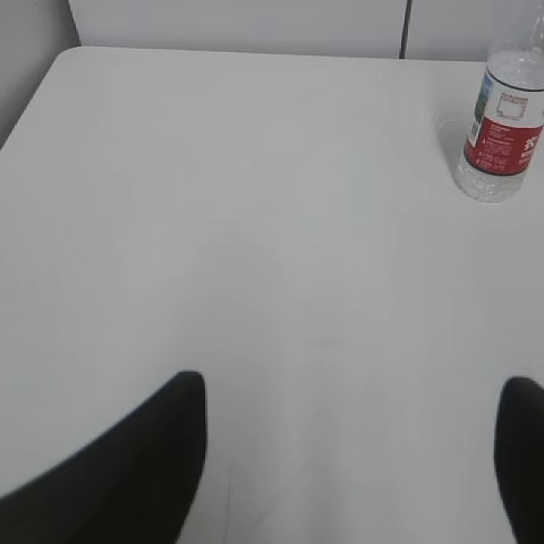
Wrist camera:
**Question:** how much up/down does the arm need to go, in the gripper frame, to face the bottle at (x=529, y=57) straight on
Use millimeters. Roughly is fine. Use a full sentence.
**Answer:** In the gripper's frame, the bottle at (x=529, y=57) sits relative to its pointing line, up or down, at 59 mm up.

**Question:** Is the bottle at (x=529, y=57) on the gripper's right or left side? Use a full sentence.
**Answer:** In this image, the bottle at (x=529, y=57) sits on the gripper's right.

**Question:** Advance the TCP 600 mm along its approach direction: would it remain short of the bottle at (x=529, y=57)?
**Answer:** No

